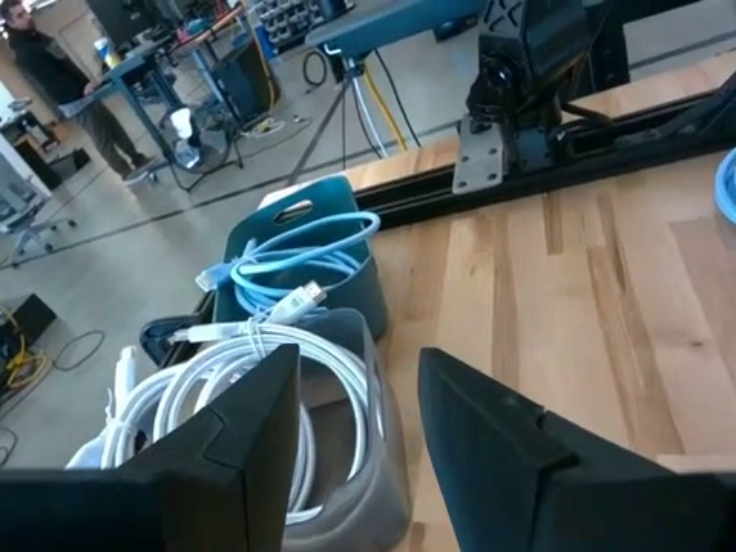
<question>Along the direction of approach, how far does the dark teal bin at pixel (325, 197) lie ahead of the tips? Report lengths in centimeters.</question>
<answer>It's 42cm.</answer>
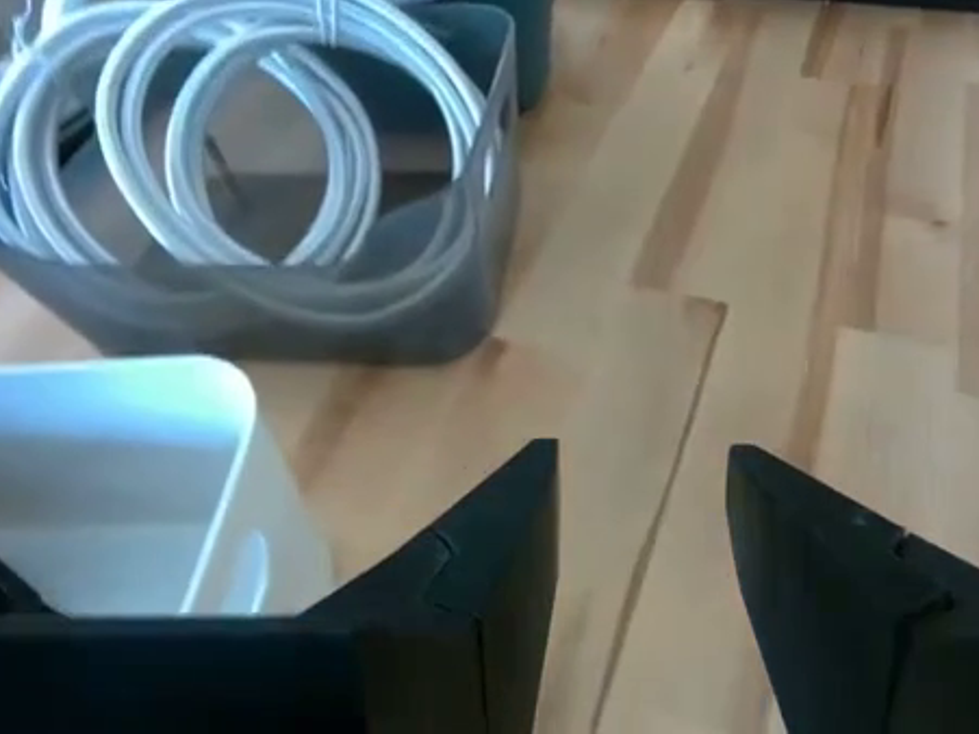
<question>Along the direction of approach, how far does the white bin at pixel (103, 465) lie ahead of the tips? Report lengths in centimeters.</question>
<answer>It's 9cm.</answer>
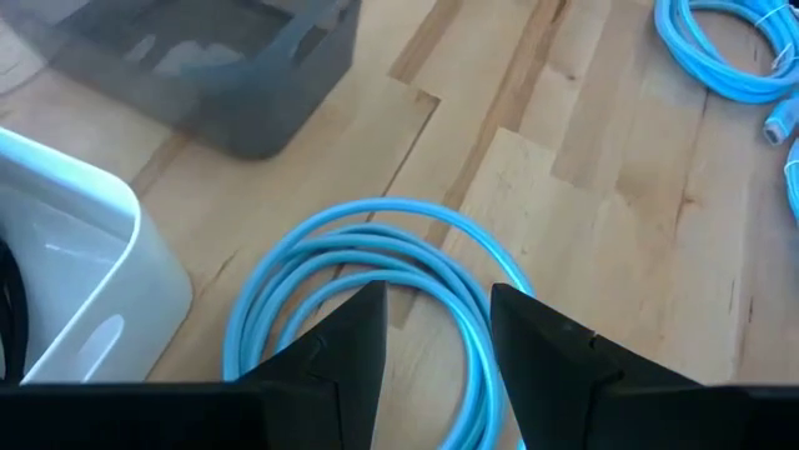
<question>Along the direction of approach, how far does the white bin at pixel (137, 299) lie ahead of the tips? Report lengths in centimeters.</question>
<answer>It's 4cm.</answer>
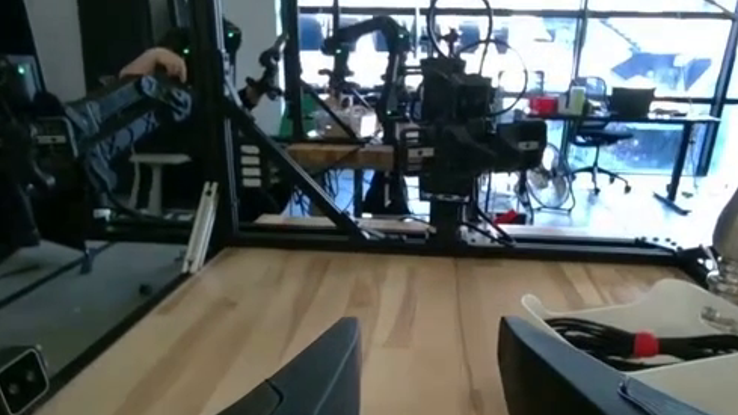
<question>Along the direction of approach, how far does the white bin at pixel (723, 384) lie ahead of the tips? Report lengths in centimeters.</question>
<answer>It's 23cm.</answer>
